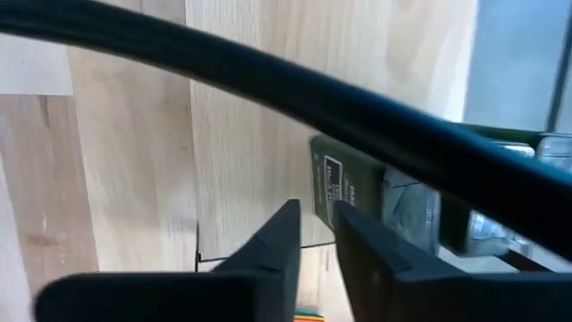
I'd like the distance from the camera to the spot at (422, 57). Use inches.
about 7.7 in
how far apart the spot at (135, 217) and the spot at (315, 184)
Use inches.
about 5.3 in
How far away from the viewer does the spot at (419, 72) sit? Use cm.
about 19.8 cm
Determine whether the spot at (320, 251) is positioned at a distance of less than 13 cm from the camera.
no
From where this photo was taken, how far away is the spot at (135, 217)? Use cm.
about 21.1 cm
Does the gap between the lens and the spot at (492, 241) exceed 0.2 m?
no
